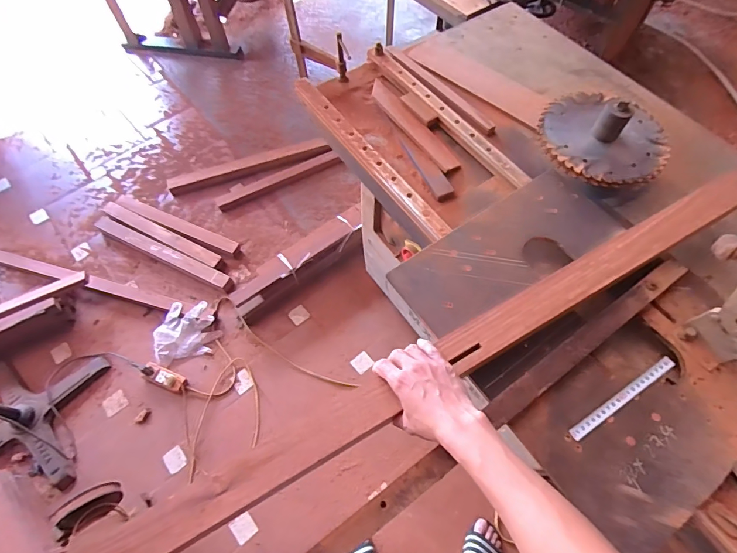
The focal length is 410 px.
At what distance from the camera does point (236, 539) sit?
118.2 centimetres

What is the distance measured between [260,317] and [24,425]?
74.9cm

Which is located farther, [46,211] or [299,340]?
[46,211]

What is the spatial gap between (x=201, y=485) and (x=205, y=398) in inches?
37.52

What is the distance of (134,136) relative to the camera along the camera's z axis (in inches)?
82.26

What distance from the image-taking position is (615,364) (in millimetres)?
610

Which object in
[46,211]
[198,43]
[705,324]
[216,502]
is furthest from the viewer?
[198,43]

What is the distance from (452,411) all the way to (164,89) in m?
2.520

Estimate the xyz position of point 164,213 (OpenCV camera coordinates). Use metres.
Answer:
(-0.892, -0.274, 1.796)

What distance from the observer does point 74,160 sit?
203.5cm

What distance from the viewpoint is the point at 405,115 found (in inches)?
35.87

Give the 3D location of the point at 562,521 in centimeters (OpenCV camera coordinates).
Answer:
(16.1, 20.3, 34.1)

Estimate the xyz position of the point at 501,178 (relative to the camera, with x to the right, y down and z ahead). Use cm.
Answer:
(26.6, -19.5, 82.2)

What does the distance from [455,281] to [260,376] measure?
97.1 cm

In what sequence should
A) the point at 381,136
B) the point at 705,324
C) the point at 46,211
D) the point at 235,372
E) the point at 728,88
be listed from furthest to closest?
the point at 728,88
the point at 46,211
the point at 235,372
the point at 381,136
the point at 705,324

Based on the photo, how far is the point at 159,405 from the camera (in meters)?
1.363

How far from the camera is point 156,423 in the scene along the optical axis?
1320mm

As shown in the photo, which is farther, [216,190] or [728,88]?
[728,88]

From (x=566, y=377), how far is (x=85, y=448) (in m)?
1.403

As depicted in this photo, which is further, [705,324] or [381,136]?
[381,136]

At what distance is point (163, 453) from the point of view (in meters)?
1.295

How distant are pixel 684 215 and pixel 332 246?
1110 mm

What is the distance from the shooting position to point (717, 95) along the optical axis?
203.8 centimetres
